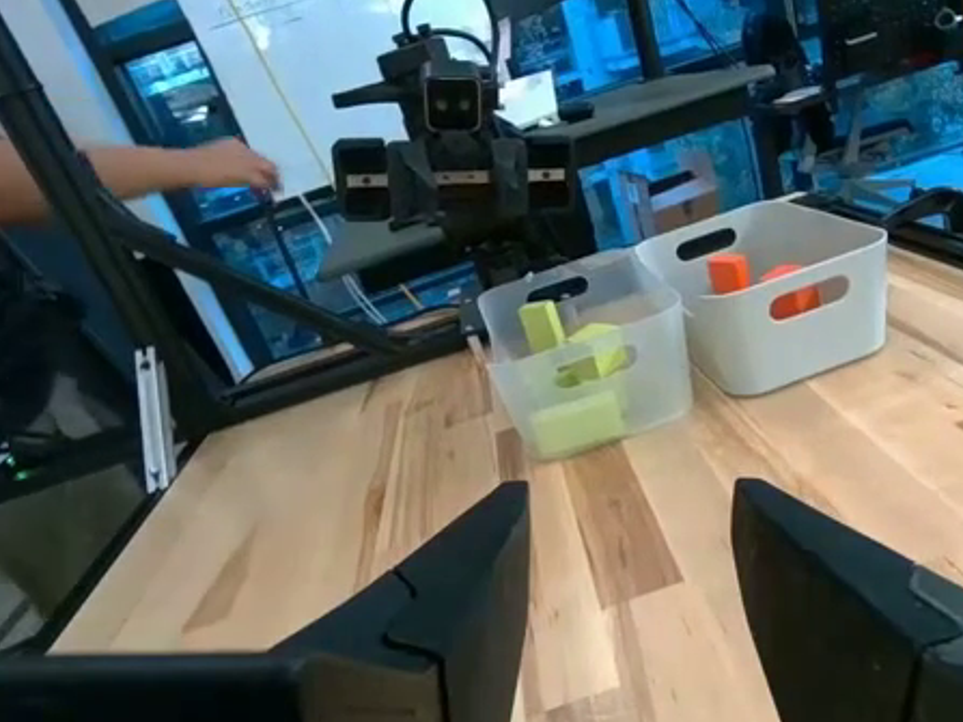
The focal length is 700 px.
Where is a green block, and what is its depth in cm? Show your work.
Location: (576, 425)
Edges: (534, 438), (621, 412)
Size in pixels = sqrt((621 - 534)**2 + (438 - 412)**2) = 91 px
Physical size ~ 6.2 cm
Distance = focal length * physical size / size in pixels = 700 * 6.2 / 91 = 47.7 cm
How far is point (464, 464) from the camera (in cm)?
52.8
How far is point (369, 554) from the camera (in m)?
0.45
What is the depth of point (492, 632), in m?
0.08
